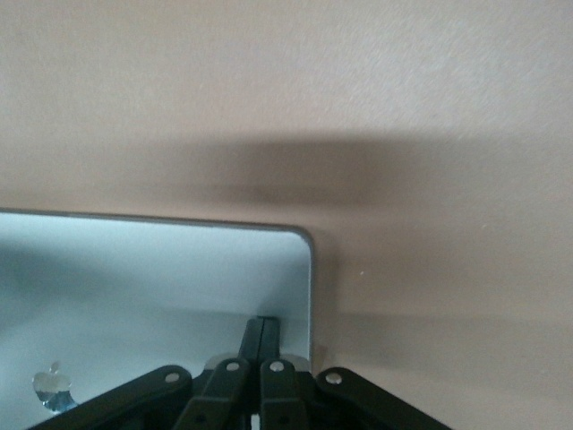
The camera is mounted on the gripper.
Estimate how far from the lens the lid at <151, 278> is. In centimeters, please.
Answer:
Depth: 17.3 cm.
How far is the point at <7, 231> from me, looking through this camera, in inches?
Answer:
It's 7.3 in away.
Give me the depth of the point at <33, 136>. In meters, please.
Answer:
Around 0.176 m.
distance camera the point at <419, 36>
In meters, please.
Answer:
Depth: 0.130 m.
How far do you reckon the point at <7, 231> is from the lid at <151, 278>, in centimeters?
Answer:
About 8.7 cm.
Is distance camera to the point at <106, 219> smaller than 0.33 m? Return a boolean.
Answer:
true
